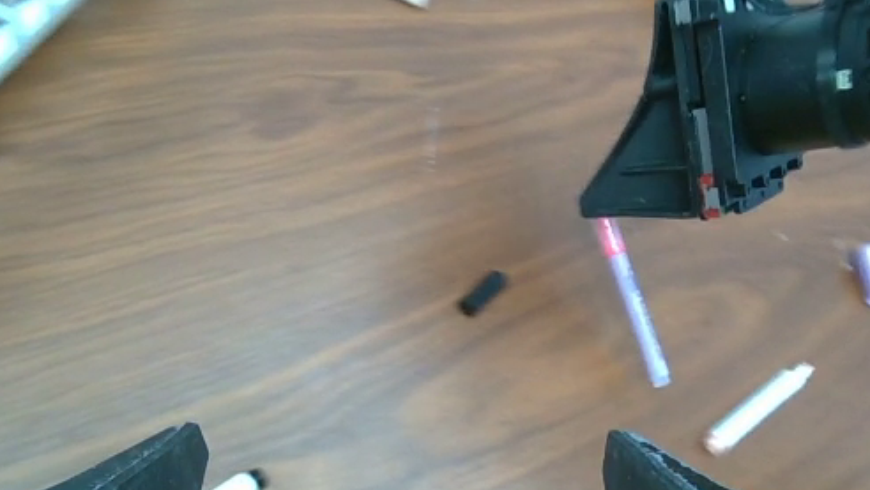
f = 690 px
My fingers vs the white pen at 787,382: how far apart, left to right? In centimeters, please.
24.1 cm to the right.

Along the gripper's pointing direction, would the white pen at 787,382 lie beyond a 25 cm advance?
No.

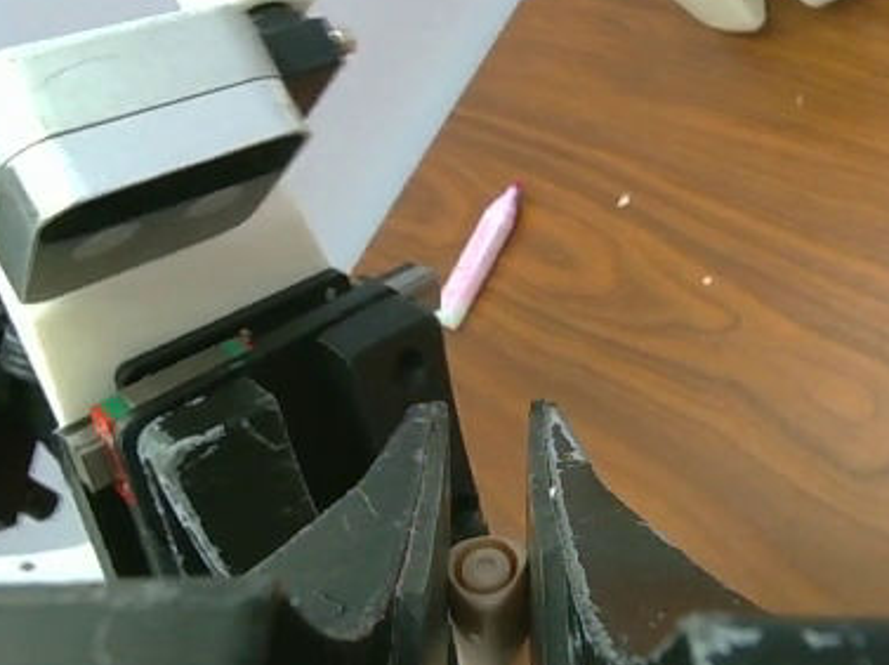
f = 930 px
Along the gripper's pointing direction, would the pink pen lie beyond a 10 cm advance?
Yes.

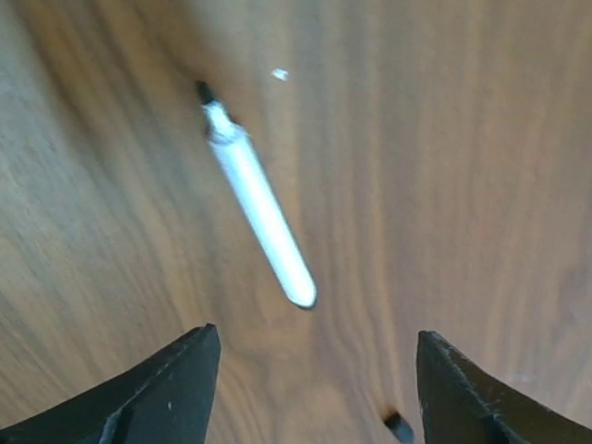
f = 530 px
Along the gripper's pointing direction, would the white pen at 232,145 lie beyond a 10 cm advance?
No.

